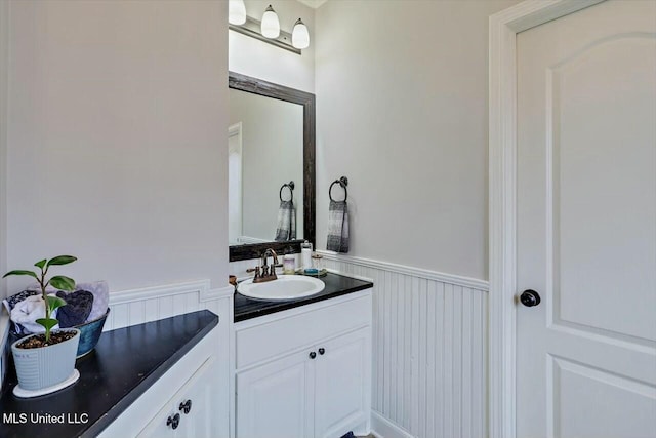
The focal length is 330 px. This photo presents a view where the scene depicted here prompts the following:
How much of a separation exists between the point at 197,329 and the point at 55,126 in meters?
0.82

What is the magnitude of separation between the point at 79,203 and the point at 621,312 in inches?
75.4

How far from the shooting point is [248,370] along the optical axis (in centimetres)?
147

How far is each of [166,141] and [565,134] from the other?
1540 millimetres

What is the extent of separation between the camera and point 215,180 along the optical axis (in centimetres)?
141

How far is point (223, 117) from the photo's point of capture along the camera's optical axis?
56.3 inches

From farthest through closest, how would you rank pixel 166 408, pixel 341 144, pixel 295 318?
pixel 341 144 > pixel 295 318 > pixel 166 408

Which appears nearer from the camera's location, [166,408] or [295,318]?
[166,408]

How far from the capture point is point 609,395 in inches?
47.0

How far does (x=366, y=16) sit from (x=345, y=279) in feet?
5.17

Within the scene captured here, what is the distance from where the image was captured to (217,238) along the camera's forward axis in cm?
142

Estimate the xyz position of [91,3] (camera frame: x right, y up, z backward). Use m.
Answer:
(-0.81, 0.74, -1.14)

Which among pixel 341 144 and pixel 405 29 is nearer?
pixel 405 29

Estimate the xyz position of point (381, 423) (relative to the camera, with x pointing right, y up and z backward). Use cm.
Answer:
(31, -117, -190)

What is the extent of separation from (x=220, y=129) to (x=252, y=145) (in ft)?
2.33

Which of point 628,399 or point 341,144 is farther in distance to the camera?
point 341,144

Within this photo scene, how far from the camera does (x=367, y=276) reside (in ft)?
6.55

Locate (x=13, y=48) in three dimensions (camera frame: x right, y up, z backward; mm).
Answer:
(-970, 526, -1022)

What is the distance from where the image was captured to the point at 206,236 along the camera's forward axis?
1391mm

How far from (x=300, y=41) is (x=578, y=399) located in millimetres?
2355

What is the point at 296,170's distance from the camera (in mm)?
2289

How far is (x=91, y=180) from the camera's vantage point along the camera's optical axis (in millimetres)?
1149

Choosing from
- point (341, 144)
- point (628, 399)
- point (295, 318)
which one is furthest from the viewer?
point (341, 144)
